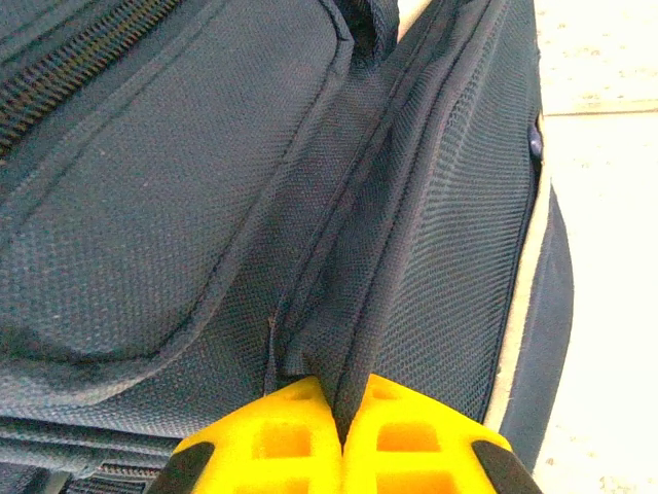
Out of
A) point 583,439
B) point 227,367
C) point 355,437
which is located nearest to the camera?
point 355,437

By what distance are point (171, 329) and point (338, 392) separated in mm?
35

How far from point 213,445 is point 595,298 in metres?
0.68

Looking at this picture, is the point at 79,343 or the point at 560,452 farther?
the point at 560,452

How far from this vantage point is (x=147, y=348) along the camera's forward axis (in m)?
0.08

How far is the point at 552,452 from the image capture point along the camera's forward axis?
588mm

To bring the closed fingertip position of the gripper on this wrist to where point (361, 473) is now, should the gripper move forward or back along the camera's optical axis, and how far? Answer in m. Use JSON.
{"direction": "back", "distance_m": 0.038}

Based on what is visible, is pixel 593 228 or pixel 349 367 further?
pixel 593 228

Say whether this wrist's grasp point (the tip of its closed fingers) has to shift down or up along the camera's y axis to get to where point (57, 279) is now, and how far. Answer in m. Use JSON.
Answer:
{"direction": "up", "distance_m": 0.029}

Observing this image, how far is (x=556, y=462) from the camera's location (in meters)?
0.58

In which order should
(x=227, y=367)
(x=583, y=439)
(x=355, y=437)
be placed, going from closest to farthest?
(x=355, y=437), (x=227, y=367), (x=583, y=439)

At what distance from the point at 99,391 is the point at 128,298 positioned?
1.6 centimetres

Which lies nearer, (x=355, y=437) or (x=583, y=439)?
(x=355, y=437)

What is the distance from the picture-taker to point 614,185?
59.8 centimetres

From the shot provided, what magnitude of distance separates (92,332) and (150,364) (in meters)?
0.01

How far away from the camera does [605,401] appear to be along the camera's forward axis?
566mm

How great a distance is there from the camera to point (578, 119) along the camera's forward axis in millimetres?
630

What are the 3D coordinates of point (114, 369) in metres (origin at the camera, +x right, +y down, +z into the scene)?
(-0.038, 0.022, 0.071)

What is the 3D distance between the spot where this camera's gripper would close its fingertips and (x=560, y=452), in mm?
653

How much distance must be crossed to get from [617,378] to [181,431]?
667mm

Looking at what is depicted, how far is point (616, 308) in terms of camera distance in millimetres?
578

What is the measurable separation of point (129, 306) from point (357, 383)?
4.4 centimetres

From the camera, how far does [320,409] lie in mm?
74

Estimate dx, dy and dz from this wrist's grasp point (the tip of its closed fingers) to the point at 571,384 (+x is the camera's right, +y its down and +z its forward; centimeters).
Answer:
(35.9, 16.7, 49.5)

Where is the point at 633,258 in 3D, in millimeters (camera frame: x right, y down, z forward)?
(444, 17, 576)

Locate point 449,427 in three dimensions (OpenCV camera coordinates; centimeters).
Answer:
(2.0, 3.0, 6.6)

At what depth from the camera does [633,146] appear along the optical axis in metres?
0.59
